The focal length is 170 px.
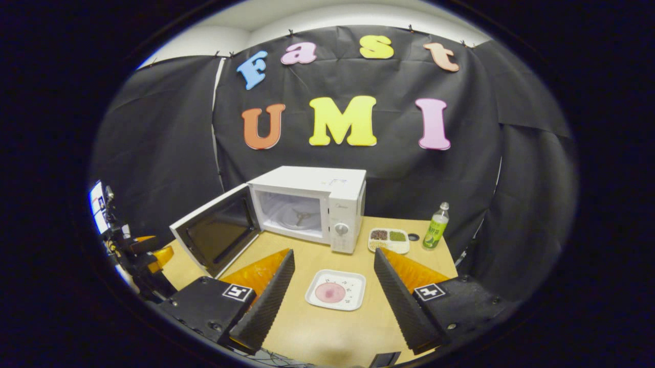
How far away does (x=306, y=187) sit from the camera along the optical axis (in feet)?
1.713

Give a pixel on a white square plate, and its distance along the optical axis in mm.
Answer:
(334, 291), 368 mm

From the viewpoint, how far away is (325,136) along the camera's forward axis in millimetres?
833

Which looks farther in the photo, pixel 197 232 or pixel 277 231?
pixel 277 231

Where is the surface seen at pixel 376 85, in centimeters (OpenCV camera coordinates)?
(24.8, -62.1, 67.2)

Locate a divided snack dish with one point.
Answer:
(389, 238)

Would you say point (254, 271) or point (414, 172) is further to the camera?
point (414, 172)

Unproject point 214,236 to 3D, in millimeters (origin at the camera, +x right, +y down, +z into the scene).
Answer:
(-390, 185, 426)

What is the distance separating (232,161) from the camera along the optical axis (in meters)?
1.046

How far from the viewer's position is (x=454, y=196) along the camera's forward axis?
0.735m

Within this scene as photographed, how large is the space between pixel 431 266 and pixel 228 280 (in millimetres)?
571

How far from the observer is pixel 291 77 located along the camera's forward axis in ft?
2.404

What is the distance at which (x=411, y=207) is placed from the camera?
2.736 feet

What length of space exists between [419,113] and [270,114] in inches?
33.46

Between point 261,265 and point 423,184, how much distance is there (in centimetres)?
87.6

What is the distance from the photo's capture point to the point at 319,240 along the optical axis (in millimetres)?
576

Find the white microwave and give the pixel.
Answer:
(312, 205)

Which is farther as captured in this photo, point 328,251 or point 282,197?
point 282,197

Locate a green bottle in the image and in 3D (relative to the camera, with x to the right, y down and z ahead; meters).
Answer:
[435, 227], at (0.363, 0.152, 0.461)

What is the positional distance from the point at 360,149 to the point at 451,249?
101.6cm

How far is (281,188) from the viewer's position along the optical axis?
54.5cm
